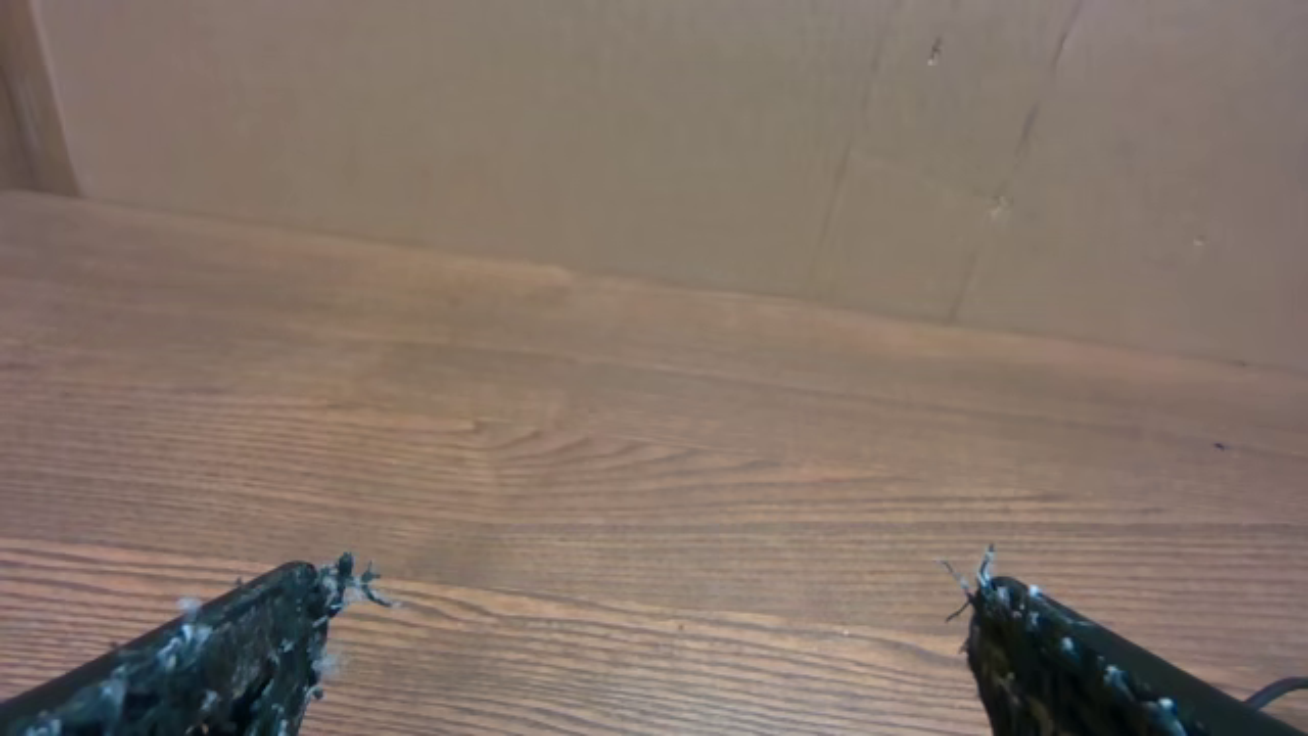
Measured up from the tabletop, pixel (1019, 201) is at 11.8 cm.
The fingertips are 16.8 cm off the tabletop.
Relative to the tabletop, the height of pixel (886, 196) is 10.5 cm.
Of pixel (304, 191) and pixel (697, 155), pixel (304, 191) is lower.
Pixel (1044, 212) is 11.3 cm above the tabletop.
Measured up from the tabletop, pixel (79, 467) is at 0.0 cm.
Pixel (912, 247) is 6.3 cm above the tabletop.
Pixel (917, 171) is 13.0 cm above the tabletop.
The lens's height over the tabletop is 24.6 cm.
